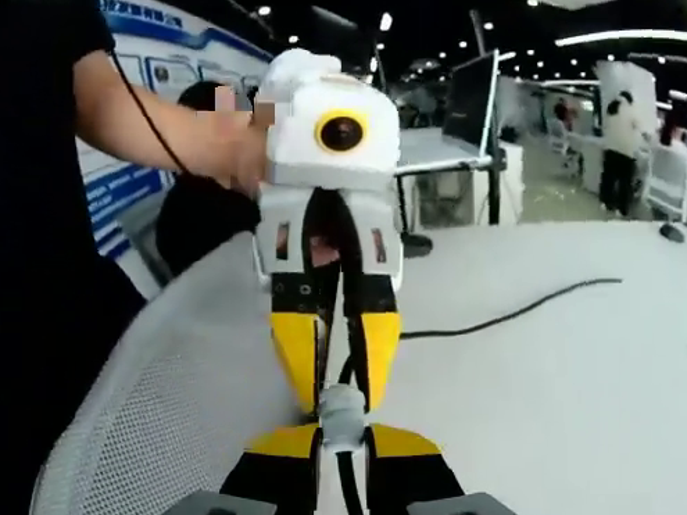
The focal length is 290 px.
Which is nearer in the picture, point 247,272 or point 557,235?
point 247,272

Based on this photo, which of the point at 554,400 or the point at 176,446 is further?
the point at 554,400

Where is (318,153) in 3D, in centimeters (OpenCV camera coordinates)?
(-1.3, -5.9, 15.7)

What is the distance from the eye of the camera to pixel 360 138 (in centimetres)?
15.4

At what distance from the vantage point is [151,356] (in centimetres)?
19.5

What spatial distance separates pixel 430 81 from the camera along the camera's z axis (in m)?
4.093

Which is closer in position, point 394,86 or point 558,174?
point 558,174

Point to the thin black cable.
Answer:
(354, 492)

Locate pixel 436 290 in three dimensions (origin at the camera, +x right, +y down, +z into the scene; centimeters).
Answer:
(14.1, 4.9, 42.7)

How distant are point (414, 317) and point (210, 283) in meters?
0.261

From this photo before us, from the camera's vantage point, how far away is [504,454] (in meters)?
0.189

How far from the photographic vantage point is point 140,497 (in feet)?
0.358

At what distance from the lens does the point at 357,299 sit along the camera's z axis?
5.98 inches

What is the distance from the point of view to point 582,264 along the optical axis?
1.366 ft

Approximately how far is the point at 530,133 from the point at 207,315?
18.309 ft

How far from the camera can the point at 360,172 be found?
6.58 inches

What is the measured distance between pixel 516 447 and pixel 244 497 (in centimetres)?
25.8

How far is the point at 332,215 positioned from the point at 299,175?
0.035 metres
